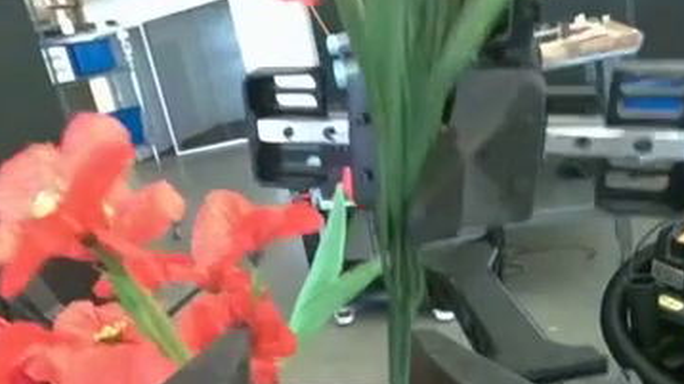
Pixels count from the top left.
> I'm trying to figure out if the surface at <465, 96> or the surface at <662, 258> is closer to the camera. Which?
The surface at <465, 96>
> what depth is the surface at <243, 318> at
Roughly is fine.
About 16 cm
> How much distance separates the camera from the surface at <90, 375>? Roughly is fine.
About 13 cm
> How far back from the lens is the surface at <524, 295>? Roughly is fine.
About 260 cm
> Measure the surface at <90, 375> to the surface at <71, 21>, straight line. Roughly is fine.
About 441 cm
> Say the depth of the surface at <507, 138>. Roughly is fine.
About 24 cm
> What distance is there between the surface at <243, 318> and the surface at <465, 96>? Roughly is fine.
About 12 cm
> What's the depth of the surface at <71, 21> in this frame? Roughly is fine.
About 401 cm
